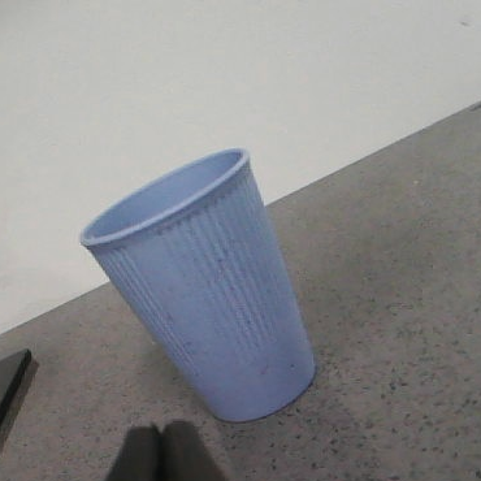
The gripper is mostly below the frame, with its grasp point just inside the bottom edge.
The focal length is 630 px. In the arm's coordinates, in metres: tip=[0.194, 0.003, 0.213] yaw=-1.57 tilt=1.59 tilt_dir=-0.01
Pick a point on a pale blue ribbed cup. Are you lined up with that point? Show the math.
Pale blue ribbed cup: pixel (186, 247)
Spot straight below the gripper: below the picture
Offset right in the picture ≈ 0.012 m
Offset up in the picture ≈ 0.135 m
Picture right, in the arm's axes = (cos(yaw), sin(yaw)) = (cos(-1.57), sin(-1.57)) = (0.001, -1.000)
Picture up, in the arm's axes = (-sin(yaw), cos(yaw)) = (1.000, 0.001)
Move = offset right × picture right + offset up × picture up = 0.012 × (0.001, -1.000) + 0.135 × (1.000, 0.001) = (0.135, -0.012) m
Goal = tip + move = (0.194, 0.003) + (0.135, -0.012) = (0.329, -0.009) m
Length of the move = √(0.135² + (-0.012)²) = 0.136 m
Lined up (within 0.02 m)? 0.136 ≥ 0.02, so no
